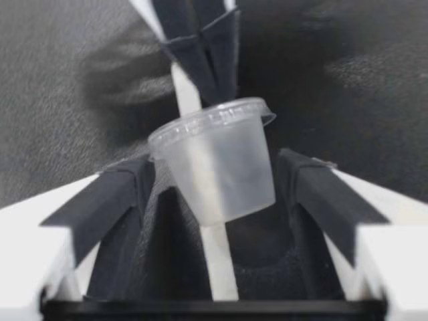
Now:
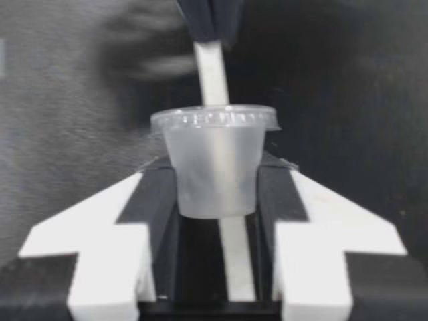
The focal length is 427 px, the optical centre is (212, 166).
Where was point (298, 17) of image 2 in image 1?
[270, 18]
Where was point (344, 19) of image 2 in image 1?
[315, 15]
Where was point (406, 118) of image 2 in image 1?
[386, 102]
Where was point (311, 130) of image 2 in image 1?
[291, 123]
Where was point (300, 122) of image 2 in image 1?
[279, 117]
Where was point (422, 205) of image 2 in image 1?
[411, 187]
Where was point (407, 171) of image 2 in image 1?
[393, 154]
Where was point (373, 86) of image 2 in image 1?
[350, 75]
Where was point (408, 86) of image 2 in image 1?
[385, 71]
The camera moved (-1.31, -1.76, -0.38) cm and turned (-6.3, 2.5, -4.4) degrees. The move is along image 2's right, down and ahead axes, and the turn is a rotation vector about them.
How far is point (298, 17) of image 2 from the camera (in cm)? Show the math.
Same point in image 1: (270, 18)
Lens distortion: small
Corrected for the turn = (270, 18) rotated by (6.3, -2.5, 4.4) degrees = (267, -31)
Shift in y = -31 - 17 = -48 px
Pixels from centre = -31 - 166 = -197 px
Depth = (focal length * move down - pixels from centre * move ahead) / shift = (427 * (-1.76) - (-197) * (-0.38)) / (-48) = (-751.52 - 74.86) / (-48) = -826.38 / (-48) = 17.2 cm
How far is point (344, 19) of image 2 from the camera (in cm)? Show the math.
Same point in image 1: (315, 15)
Lens distortion: small
Corrected for the turn = (315, 15) rotated by (6.3, -2.5, 4.4) degrees = (313, -30)
Shift in y = -30 - 19 = -49 px
Pixels from centre = -30 - 166 = -196 px
Depth = (focal length * move down - pixels from centre * move ahead) / shift = (427 * (-1.76) - (-196) * (-0.38)) / (-49) = (-751.52 - 74.48) / (-49) = -826 / (-49) = 16.9 cm
